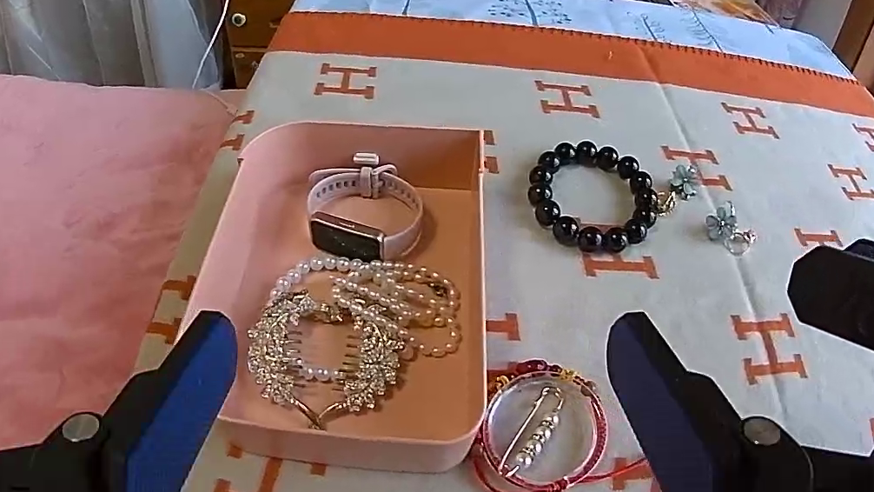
Q1. Based on the image, is the pink watch less than 17 centimetres across? Yes or no?
A1. yes

Q2. For moving the pink tray at column 426, row 422 to the pink watch, state the direction in the image: up or down.
A2. up

